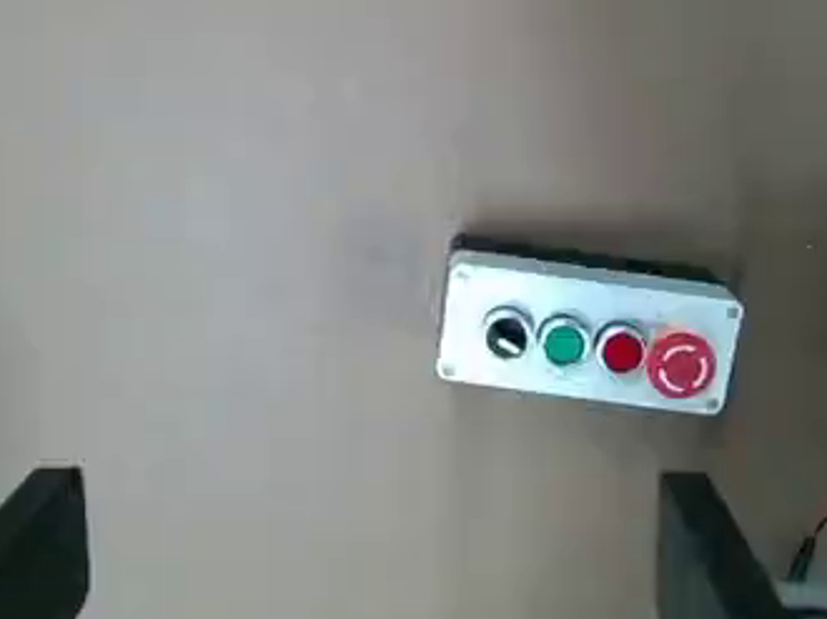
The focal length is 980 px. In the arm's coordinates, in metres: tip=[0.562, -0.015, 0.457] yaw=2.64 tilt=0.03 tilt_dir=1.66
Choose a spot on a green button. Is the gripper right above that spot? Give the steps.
Green button: at (562, 339)
Going straight down, the gripper lands at: (415, 139)
Gap right in the image: about 0.083 m
Gap up in the image: about -0.106 m
Image right, in the arm's axes = (cos(yaw), sin(yaw)) = (cos(2.64), sin(2.64)) = (-0.877, 0.481)
Image up, in the arm's axes = (-sin(yaw), cos(yaw)) = (-0.481, -0.877)
Move = gap right * image right + gap up * image up = 0.083 * (-0.877, 0.481) + (-0.106) * (-0.481, -0.877) = (-0.022, 0.133) m
Target = tip + move = (0.562, -0.015) + (-0.022, 0.133) = (0.540, 0.118) m
Length of the move = sqrt((-0.022)^2 + 0.133^2) = 0.135 m
Lined up (within 0.02 m)? 0.135 >= 0.02, so no
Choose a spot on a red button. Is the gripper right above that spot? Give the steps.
Red button: at (680, 357)
Going straight down, the gripper lands at: (415, 139)
Gap right in the image: about 0.148 m
Gap up in the image: about -0.115 m
Image right, in the arm's axes = (cos(yaw), sin(yaw)) = (cos(2.64), sin(2.64)) = (-0.877, 0.481)
Image up, in the arm's axes = (-sin(yaw), cos(yaw)) = (-0.481, -0.877)
Move = gap right * image right + gap up * image up = 0.148 * (-0.877, 0.481) + (-0.115) * (-0.481, -0.877) = (-0.074, 0.172) m
Target = tip + move = (0.562, -0.015) + (-0.074, 0.172) = (0.488, 0.157) m
Length of the move = sqrt((-0.074)^2 + 0.172^2) = 0.187 m
Lined up (within 0.02 m)? 0.187 >= 0.02, so no
